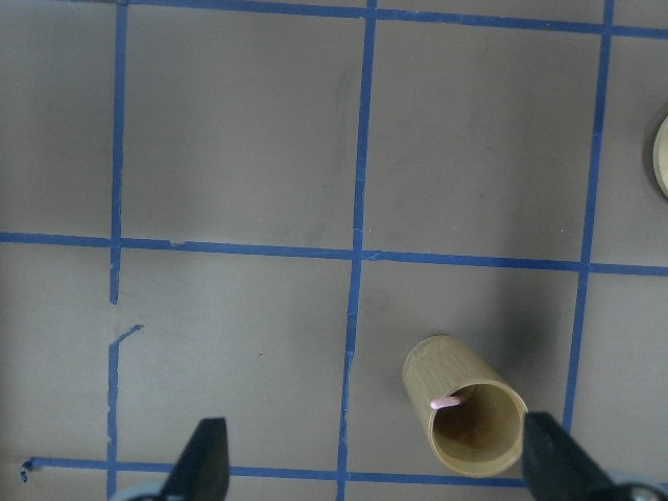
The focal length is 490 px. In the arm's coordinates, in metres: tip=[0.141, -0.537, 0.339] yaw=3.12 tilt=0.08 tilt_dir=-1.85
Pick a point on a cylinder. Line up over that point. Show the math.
Cylinder: at (474, 435)
Going straight down, the gripper lands at: (342, 296)
Gap right in the picture ~ 0.119 m
Gap up in the picture ~ -0.125 m
Picture right, in the arm's axes = (cos(yaw), sin(yaw)) = (cos(3.12), sin(3.12)) = (-1.000, 0.022)
Picture up, in the arm's axes = (-sin(yaw), cos(yaw)) = (-0.022, -1.000)
Move = gap right * picture right + gap up * picture up = 0.119 * (-1.000, 0.022) + (-0.125) * (-0.022, -1.000) = (-0.116, 0.128) m
Target = tip + move = (0.141, -0.537) + (-0.116, 0.128) = (0.025, -0.409) m
Distance to move = sqrt((-0.116)**2 + 0.128**2) = 0.173 m
Lined up before moving (within 0.02 m)? 0.173 >= 0.02, so no
